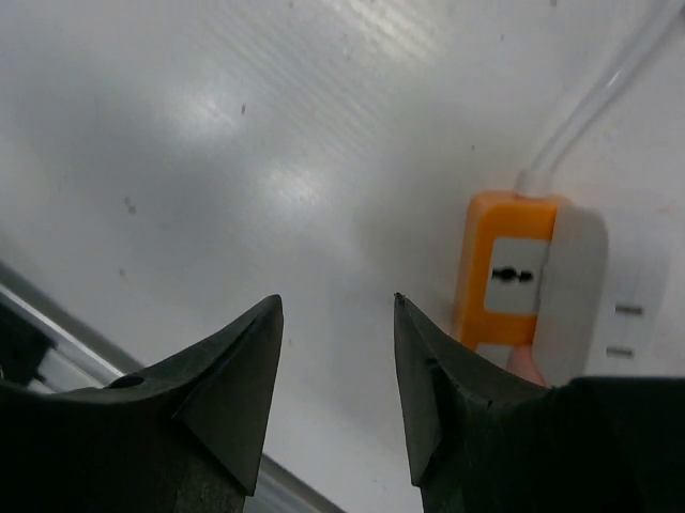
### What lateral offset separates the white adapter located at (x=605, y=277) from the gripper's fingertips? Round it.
Right by 8 cm

